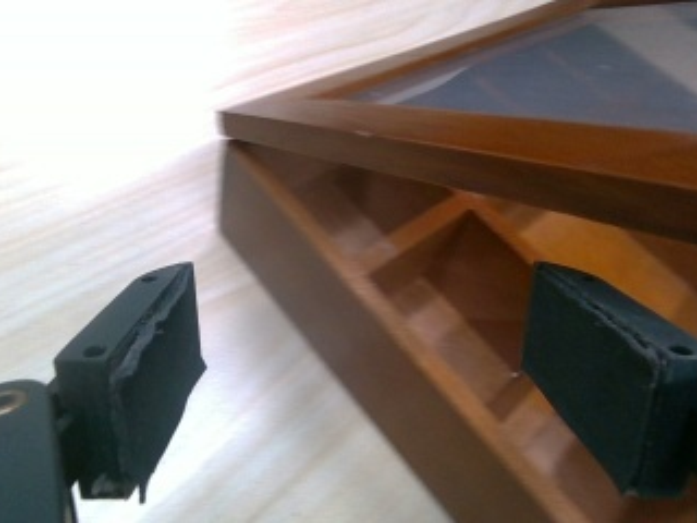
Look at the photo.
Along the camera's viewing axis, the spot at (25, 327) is 6.4 in out.
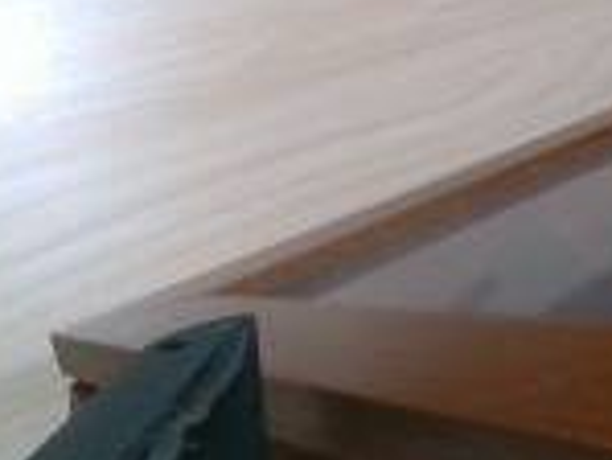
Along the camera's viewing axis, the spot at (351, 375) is 4.1 in out.
